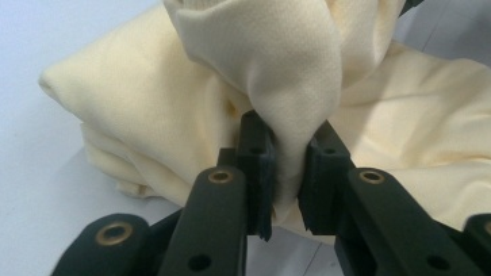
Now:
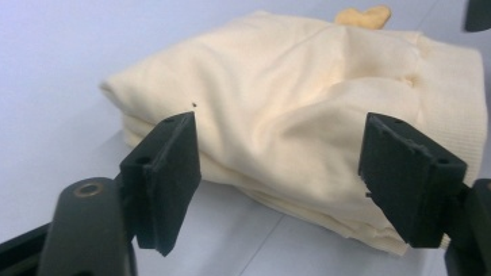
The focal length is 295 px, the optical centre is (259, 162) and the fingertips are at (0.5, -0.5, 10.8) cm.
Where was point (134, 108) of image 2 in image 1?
[88, 116]
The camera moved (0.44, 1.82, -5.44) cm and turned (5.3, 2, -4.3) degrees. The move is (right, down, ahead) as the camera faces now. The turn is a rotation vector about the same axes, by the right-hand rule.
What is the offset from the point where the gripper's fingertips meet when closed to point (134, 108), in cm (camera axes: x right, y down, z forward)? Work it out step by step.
Same point in image 1: (88, 116)
Lens distortion: small
With the camera's turn undone = (88, 116) rotated by (-5.3, -2, 4.3) degrees = (79, 130)
Shift in x = 79 − 134 = -55 px
Pixels from centre = 79 − 259 = -180 px
Depth = (focal length × move right − pixels from centre × move ahead) / shift = (295 × 0.44 − (-180) × (-5.44)) / (-55) = (129.8 − 979.2) / (-55) = -849.4 / (-55) = 15.4 cm
Right of the camera = (x − centre x) × depth / focal length = (134 − 259) × 15.4 / 295 = -6.5 cm
Down from the camera = (y − centre y) × depth / focal length = (108 − 162) × 15.4 / 295 = -2.8 cm
From the fingertips = (right, down, depth) − fingertips = (-6.5, -2.8, 15.4) − (0.5, -0.5, 10.8) = (-7.0, -2.3, 4.6) cm
Between the fingers? no
